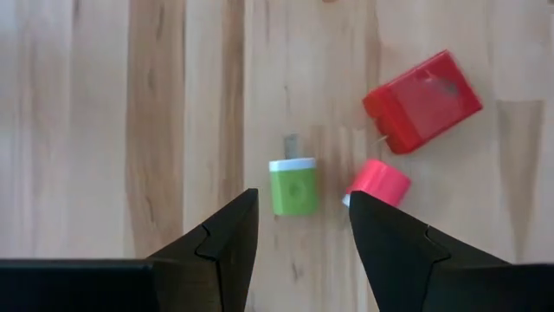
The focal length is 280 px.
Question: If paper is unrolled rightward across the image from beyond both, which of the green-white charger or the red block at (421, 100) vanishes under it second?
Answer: the red block

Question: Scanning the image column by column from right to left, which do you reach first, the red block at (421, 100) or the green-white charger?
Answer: the red block

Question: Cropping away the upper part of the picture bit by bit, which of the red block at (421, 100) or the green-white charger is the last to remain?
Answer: the green-white charger

